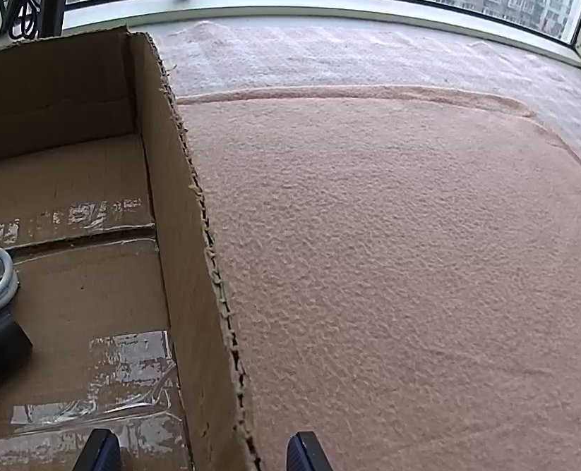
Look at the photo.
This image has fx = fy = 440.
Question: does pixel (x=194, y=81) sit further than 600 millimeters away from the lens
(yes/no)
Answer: No

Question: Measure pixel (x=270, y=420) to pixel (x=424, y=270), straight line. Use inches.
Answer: 3.8

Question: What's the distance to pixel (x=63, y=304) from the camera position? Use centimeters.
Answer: 14.6

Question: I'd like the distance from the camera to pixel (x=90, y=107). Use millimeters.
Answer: 206

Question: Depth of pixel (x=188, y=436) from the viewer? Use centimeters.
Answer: 12.0

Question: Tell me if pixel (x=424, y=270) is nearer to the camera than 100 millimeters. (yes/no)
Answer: No

